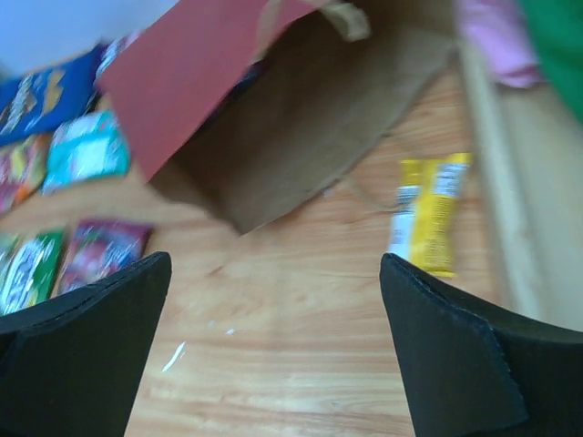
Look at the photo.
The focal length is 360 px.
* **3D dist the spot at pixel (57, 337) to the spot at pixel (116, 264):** 39.2 centimetres.
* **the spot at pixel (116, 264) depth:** 43.3 centimetres.
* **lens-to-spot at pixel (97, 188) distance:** 53.9 centimetres.
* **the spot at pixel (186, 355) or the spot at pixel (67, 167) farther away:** The spot at pixel (67, 167).
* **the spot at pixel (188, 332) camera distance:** 38.6 centimetres.
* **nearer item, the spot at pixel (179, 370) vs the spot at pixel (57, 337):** The spot at pixel (57, 337).
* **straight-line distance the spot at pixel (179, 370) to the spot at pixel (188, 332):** 3.8 centimetres.
